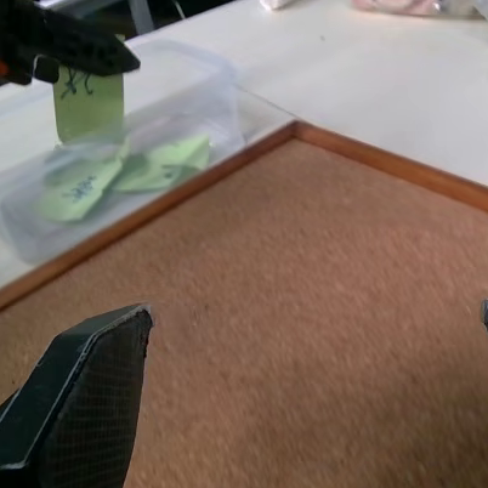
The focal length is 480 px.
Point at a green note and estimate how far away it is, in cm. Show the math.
Pixel: (88, 101)
Edge pixels: (55, 105), (123, 105)
Size in pixels = 123 - 55 = 68 px
Real size ≈ 4.6 cm
Depth = focal length * real size / size in pixels = 480 * 4.6 / 68 = 32.5 cm
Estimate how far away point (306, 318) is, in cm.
23.1
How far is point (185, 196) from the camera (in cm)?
32.5
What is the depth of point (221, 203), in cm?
31.8
